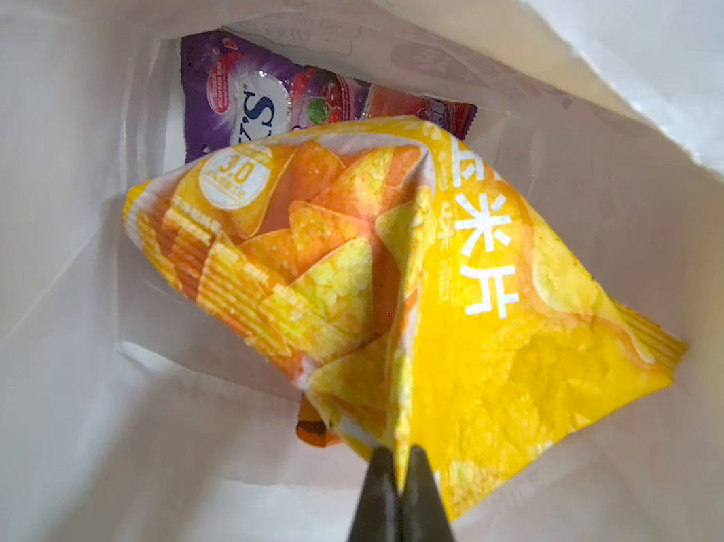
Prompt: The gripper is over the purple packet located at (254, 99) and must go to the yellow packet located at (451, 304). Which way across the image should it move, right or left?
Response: right

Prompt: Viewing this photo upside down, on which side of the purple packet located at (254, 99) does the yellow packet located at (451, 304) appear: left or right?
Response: left

